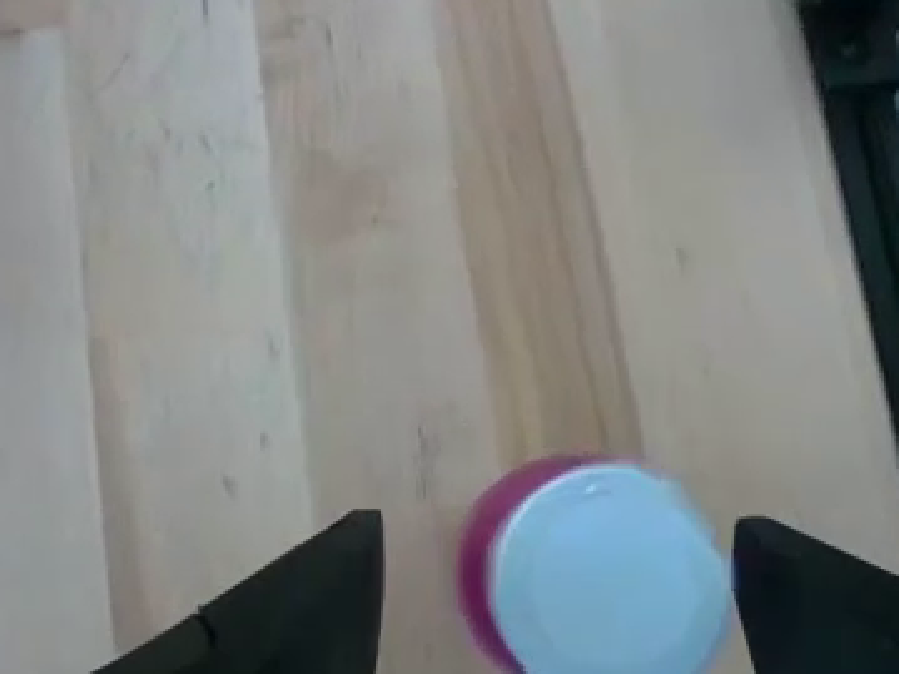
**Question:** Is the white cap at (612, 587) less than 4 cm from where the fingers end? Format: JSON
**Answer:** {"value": true}

